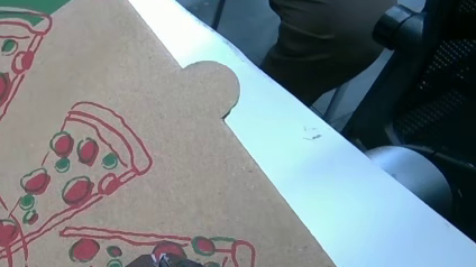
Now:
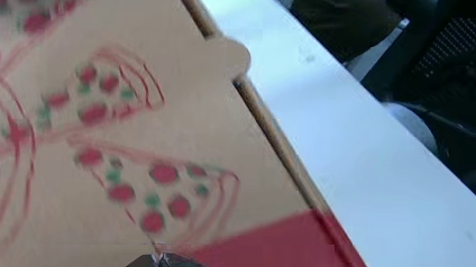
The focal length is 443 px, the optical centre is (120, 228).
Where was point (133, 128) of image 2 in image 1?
[123, 202]
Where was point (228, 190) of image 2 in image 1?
[244, 264]
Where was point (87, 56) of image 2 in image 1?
[58, 122]
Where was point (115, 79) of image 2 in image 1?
[93, 144]
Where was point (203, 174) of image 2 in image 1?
[212, 248]
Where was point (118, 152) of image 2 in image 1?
[114, 236]
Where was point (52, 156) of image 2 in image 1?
[44, 254]
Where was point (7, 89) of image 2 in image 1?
out of view
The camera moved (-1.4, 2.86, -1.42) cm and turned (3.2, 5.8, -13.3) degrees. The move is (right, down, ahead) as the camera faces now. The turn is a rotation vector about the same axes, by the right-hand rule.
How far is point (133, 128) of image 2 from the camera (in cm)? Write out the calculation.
Match in image 1: (123, 202)
Lens distortion: small
Corrected for the turn = (123, 202) rotated by (-3.2, -5.8, 13.3) degrees = (82, 223)
Parallax in y = 223 - 128 = 95 px
Pixels from centre = 223 - 228 = -5 px
Depth = (focal length * move down - pixels from centre * move ahead) / parallax = (443 * 2.86 - (-5) * (-1.42)) / 95 = (1266.98 - 7.1) / 95 = 1259.88 / 95 = 13.3 cm
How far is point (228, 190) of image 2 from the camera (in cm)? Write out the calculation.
Match in image 1: (244, 264)
Lens distortion: small
Corrected for the turn = (244, 264) rotated by (-3.2, -5.8, 13.3) degrees = (184, 310)
Parallax in y = 310 - 190 = 120 px
Pixels from centre = 310 - 228 = 82 px
Depth = (focal length * move down - pixels from centre * move ahead) / parallax = (443 * 2.86 - 82 * (-1.42)) / 120 = (1266.98 - (-116.44)) / 120 = 1383.42 / 120 = 11.5 cm
